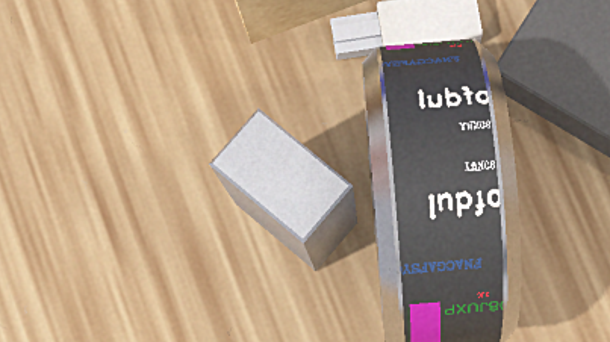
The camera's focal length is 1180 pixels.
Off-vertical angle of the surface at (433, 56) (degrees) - 41°
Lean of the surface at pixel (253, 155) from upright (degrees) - 90°
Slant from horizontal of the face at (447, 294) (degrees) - 44°
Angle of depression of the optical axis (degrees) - 77°
